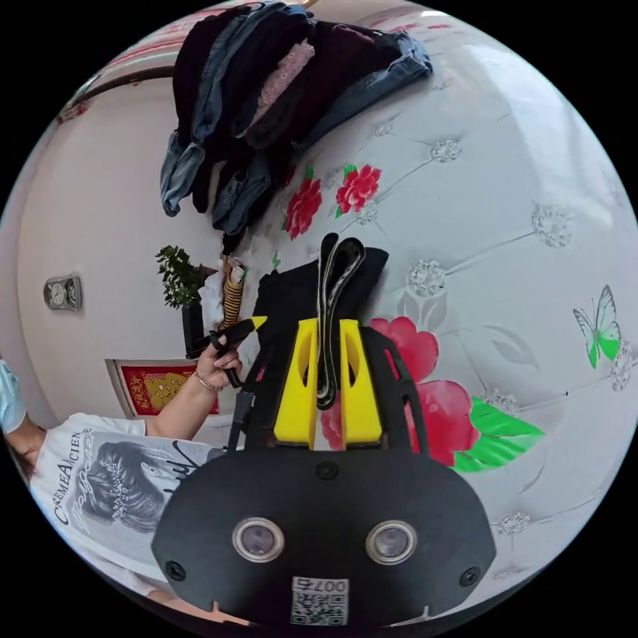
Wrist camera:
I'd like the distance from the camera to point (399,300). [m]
0.181 m
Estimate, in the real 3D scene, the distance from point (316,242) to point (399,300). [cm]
19.8 cm
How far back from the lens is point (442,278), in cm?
14.3 cm
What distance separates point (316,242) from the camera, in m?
0.312 m
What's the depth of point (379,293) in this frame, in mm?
203 mm
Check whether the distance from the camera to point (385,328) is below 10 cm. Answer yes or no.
no
